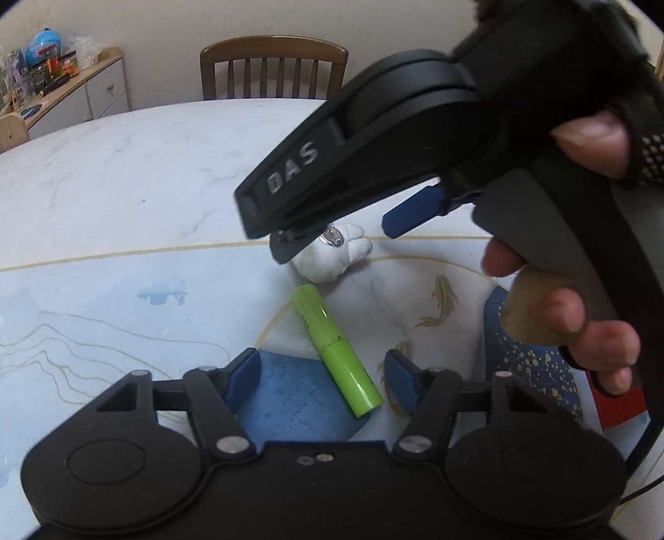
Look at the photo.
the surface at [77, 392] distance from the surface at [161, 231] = 14 cm
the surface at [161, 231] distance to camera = 22 cm
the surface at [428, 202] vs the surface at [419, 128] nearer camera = the surface at [419, 128]
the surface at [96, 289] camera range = 18 cm
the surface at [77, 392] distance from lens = 13 cm
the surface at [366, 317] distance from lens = 19 cm
